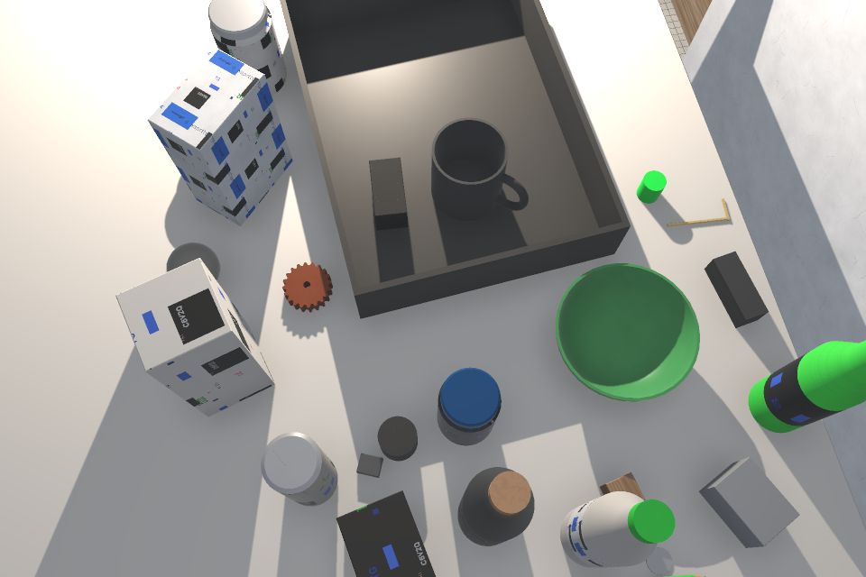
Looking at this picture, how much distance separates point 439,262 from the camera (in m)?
0.862

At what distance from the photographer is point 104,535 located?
75.8 cm

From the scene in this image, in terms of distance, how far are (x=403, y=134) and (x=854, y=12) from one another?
2.359ft

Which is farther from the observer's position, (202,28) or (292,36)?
(202,28)

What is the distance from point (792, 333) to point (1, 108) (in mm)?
1363

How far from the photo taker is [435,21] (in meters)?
0.982

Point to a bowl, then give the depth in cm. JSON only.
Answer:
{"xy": [627, 332], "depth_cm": 83.3}

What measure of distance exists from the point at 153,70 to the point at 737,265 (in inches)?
29.22

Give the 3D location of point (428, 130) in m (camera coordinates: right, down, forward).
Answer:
(-0.005, -0.193, 0.923)

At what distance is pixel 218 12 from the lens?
2.734ft

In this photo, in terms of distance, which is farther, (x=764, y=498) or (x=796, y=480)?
(x=796, y=480)

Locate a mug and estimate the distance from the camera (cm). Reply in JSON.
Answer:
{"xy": [472, 161], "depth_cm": 90.4}

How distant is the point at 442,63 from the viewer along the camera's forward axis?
0.958 m

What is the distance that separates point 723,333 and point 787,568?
0.246m

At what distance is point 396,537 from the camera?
687mm

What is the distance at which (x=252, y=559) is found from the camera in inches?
29.56

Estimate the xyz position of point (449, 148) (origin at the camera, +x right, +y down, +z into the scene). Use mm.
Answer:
(19, -161, 870)

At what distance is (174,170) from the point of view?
90.5 centimetres

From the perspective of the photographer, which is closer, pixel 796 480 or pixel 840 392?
pixel 840 392
